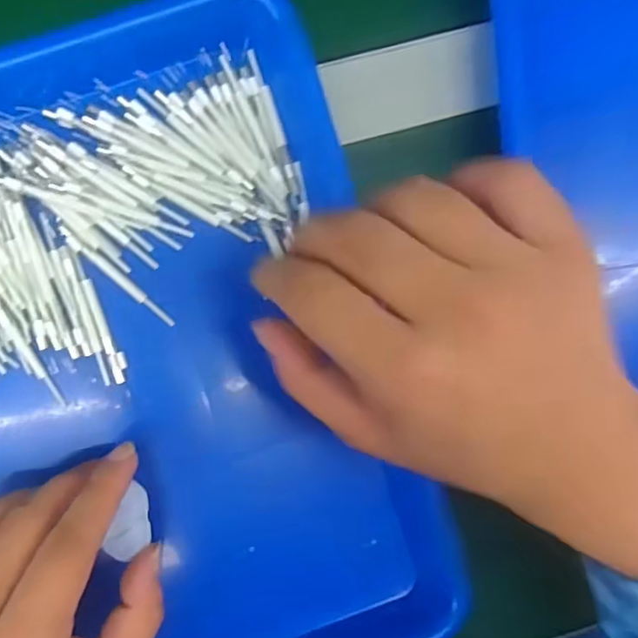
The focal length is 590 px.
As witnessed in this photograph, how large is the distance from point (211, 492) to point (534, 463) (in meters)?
0.158

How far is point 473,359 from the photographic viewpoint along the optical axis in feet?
0.670

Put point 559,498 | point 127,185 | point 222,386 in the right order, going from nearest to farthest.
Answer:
1. point 559,498
2. point 127,185
3. point 222,386

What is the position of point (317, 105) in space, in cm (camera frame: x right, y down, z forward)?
(-0.4, -9.6, 29.1)

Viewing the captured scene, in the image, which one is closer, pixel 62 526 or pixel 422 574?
pixel 62 526

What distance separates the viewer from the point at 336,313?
21.7cm

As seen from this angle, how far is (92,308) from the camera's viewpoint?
10.68 inches

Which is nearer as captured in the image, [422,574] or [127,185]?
[127,185]

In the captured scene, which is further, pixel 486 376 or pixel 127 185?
pixel 127 185

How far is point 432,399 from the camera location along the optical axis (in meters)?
0.209

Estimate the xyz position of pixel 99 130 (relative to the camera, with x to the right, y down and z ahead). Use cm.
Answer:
(-10.3, -8.7, 27.0)

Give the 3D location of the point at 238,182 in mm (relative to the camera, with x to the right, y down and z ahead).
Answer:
(-41, -64, 292)

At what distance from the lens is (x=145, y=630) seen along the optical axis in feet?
0.741

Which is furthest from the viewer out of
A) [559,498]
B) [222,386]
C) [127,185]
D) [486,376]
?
[222,386]

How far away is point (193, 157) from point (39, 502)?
0.571 feet

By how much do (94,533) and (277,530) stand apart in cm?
12.6

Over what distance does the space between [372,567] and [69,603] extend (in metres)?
0.174

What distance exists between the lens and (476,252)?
0.703ft

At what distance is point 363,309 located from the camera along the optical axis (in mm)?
213

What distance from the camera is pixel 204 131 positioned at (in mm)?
289

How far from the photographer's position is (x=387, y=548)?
1.047 feet

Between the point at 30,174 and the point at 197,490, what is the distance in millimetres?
178

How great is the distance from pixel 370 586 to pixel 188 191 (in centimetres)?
22.8
